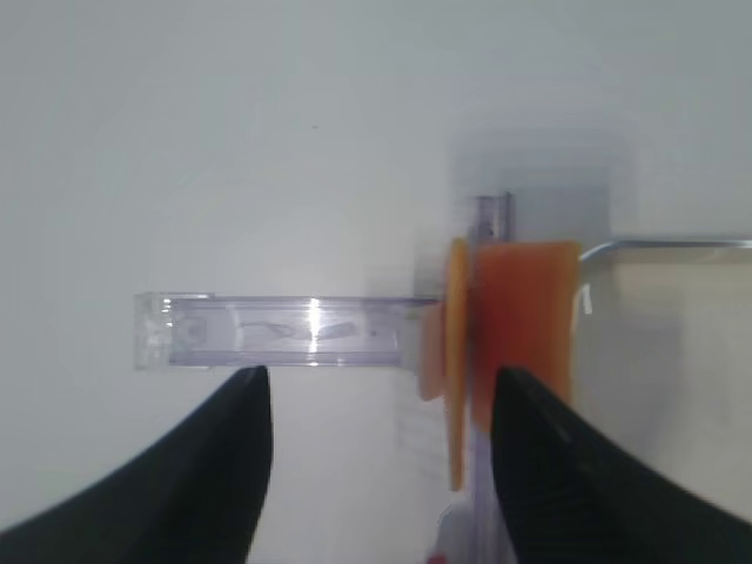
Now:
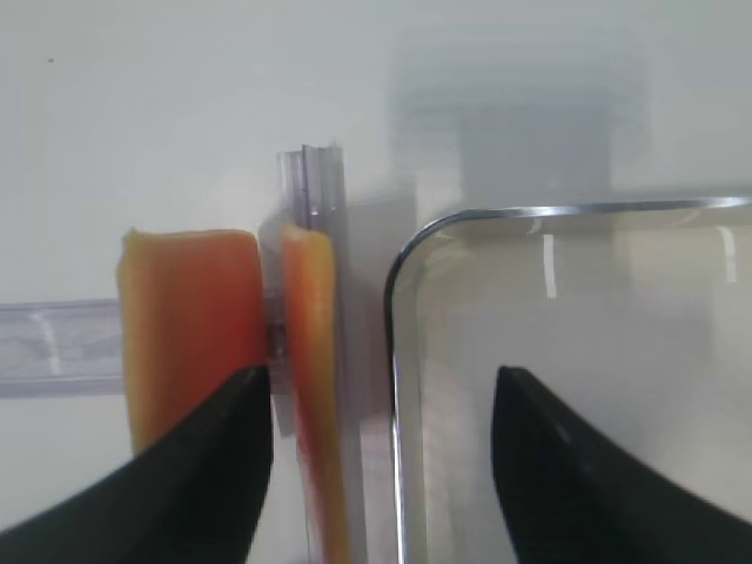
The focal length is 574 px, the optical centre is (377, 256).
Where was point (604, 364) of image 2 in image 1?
[704, 364]
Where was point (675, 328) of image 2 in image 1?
out of view
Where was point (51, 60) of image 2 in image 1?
[311, 127]
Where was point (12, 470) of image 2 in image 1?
hidden
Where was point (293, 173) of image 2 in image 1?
[477, 211]
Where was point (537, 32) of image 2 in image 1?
[660, 121]
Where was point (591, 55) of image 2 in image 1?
[699, 139]
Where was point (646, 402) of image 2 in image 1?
[736, 394]
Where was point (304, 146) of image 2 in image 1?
[487, 192]
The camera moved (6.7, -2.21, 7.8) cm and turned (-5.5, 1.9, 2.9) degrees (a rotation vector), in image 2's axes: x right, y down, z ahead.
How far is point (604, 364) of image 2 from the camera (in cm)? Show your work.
In image 1: (704, 364)
Lens distortion: small
With the camera's turn undone = (704, 364) rotated by (5.5, -1.9, -2.9) degrees = (679, 291)
Shift in x = 679 - 604 = 75 px
Pixels from centre = 679 - 377 = 302 px
Depth = (focal length × move right - pixels from centre × move ahead) / shift = (574 × 6.7 - 302 × 7.8) / 75 = (3845.8 - 2355.6) / 75 = 1490.2 / 75 = 19.9 cm
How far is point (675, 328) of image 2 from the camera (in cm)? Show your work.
In image 1: out of view, so can't triangulate
Estimated depth ≈ 20.2 cm
